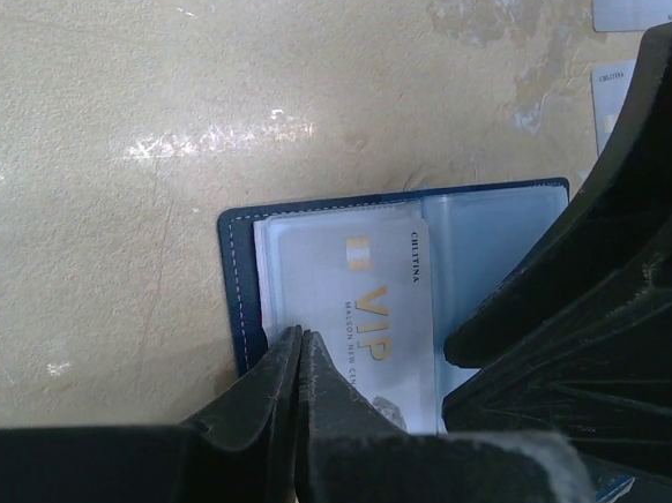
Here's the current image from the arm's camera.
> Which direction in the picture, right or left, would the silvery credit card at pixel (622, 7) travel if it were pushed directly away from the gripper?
right
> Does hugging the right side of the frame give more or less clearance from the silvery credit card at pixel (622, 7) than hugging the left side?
less
